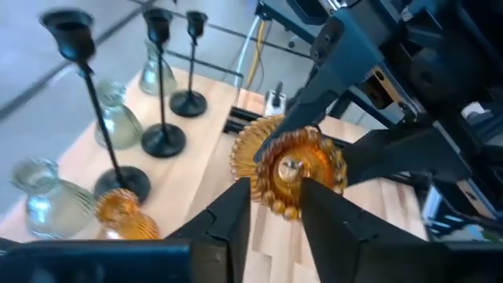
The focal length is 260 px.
How far away along the pointing direction is the amber ribbed holder at (x=128, y=224) from the gripper fingertips? A rough figure will do. Say it as you would aloud. -> Twelve centimetres
Compute the x-y correction (end-effector frame, no approach) needed to point the gripper at the amber ribbed holder at (x=128, y=224). A rough figure will do. Say it as you would aloud. -> Left by fourteen centimetres and down by eleven centimetres
Say whether the black candle stick holder at (x=67, y=23) is less than 30 centimetres from the pincer tips. (Y/N) -> Y
